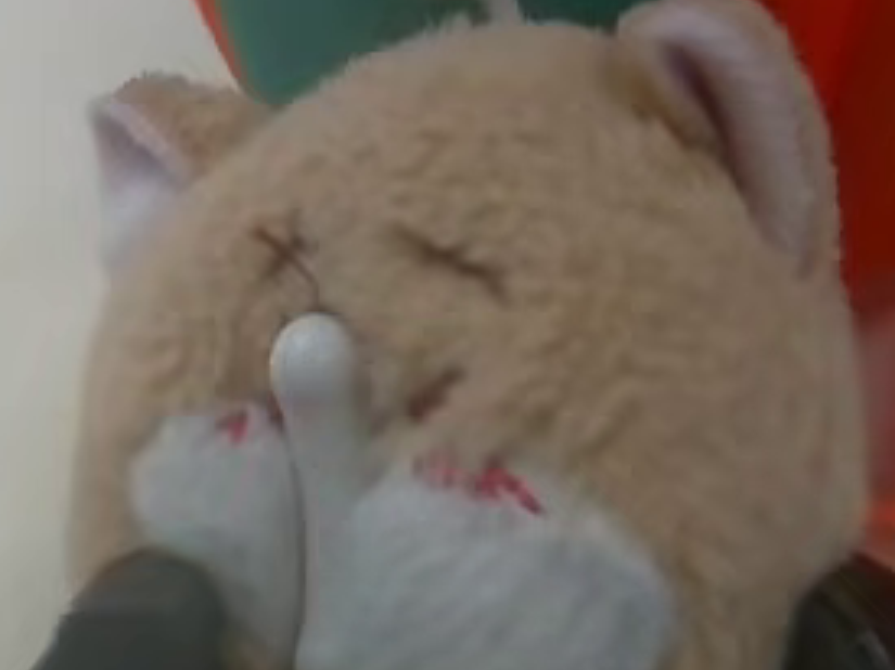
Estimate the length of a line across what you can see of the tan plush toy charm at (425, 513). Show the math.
Physical span ≈ 5.4 cm
Edges: (76, 557), (863, 458)
Span in the image = √((863 − 76)² + (557 − 458)²) = 793 px
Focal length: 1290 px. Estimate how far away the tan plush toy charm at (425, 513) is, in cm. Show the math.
Distance = focal length × physical span / span in the image = 1290 × 5.4 / 793 = 8.8 cm
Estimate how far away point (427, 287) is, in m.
0.08
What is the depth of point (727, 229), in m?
0.08
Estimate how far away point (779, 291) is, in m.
0.08
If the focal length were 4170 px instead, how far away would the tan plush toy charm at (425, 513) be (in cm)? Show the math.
Distance = focal length × physical span / span in the image = 4170 × 5.4 / 793 = 28.4 cm
